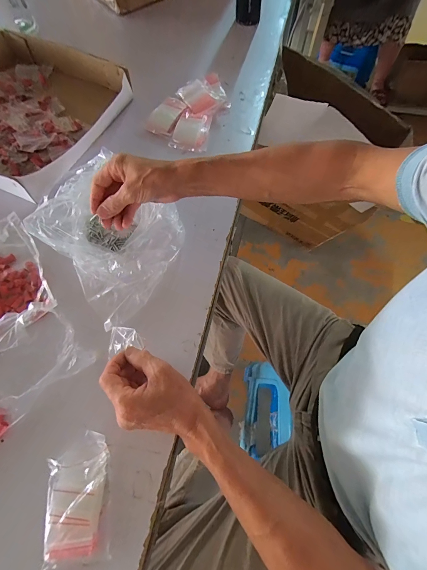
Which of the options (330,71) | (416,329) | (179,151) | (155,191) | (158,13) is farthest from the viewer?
(330,71)

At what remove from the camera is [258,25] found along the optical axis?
0.76m

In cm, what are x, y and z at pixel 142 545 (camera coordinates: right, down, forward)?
(-8.0, 29.2, 30.7)

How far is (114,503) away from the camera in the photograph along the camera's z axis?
322mm

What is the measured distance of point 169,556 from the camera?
17.42 inches

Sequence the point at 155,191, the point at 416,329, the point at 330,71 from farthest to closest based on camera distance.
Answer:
the point at 330,71
the point at 155,191
the point at 416,329

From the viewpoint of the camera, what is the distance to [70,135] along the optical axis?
570 millimetres

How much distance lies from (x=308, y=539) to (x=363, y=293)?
1.23 meters

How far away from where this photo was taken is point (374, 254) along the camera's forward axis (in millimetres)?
1339

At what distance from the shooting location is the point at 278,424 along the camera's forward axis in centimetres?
63.7

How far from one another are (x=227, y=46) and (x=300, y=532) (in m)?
1.09

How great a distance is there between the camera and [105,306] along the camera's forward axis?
423 millimetres

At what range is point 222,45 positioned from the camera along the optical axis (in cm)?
80.1

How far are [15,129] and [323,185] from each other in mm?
619

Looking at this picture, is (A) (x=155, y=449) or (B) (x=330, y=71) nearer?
(A) (x=155, y=449)

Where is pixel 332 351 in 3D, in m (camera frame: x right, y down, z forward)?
(0.211, 0.118, 0.483)

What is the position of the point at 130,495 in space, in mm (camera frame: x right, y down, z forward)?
(-99, 251, 326)

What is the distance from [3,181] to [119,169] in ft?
0.86

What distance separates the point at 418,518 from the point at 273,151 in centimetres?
40.3

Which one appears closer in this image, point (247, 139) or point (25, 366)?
point (25, 366)

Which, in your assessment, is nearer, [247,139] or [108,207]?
[108,207]

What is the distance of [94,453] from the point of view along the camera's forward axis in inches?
13.21

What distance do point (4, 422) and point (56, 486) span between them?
110 millimetres
